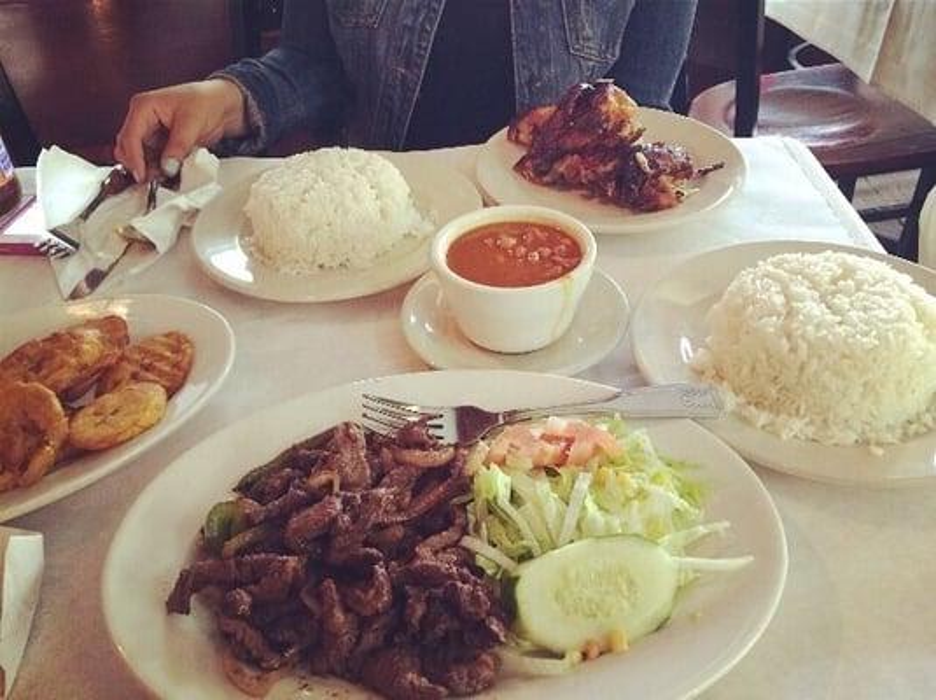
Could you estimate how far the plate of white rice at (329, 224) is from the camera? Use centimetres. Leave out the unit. 104.3
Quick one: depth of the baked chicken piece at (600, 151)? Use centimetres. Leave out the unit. 111.3
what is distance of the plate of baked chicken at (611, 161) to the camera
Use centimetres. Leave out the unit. 110.6
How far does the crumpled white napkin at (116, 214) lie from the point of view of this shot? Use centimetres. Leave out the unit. 109.4
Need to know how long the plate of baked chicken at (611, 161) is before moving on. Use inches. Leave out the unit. 8.3
